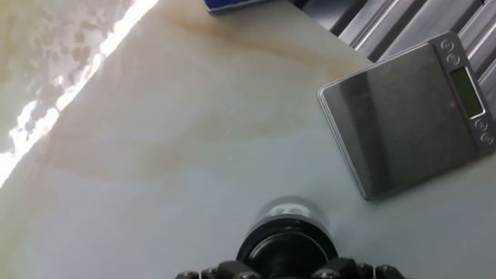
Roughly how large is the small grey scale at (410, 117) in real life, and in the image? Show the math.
Actual size: about 12.6 cm
Edge pixels: (340, 148), (479, 88)
Apparent size = sqrt((479 - 340)^2 + (148 - 88)^2) = 151 px
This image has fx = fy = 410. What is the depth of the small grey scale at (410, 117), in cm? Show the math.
Distance = focal length * actual size / apparent size = 410 * 12.6 / 151 = 34.2 cm
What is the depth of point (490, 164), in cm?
35.5
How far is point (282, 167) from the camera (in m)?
0.355
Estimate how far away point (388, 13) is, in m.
0.356
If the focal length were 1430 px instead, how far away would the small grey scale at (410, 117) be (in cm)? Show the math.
Distance = focal length * actual size / apparent size = 1430 * 12.6 / 151 = 119.3 cm
